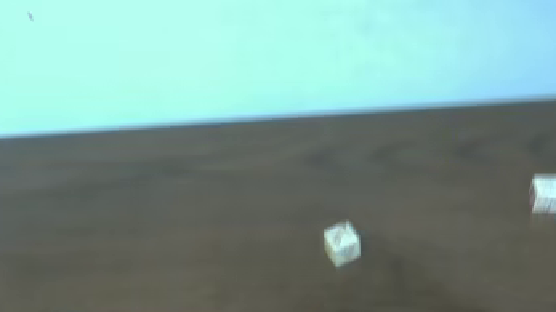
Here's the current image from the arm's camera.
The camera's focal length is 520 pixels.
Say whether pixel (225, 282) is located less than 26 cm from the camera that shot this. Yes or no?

No.

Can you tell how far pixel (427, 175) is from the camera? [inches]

~25.6 in.

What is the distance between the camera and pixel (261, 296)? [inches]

~21.8 in.

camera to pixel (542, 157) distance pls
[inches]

~25.3 in.

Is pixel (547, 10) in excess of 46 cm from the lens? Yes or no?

Yes.

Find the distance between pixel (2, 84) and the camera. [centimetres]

~83.5 cm.

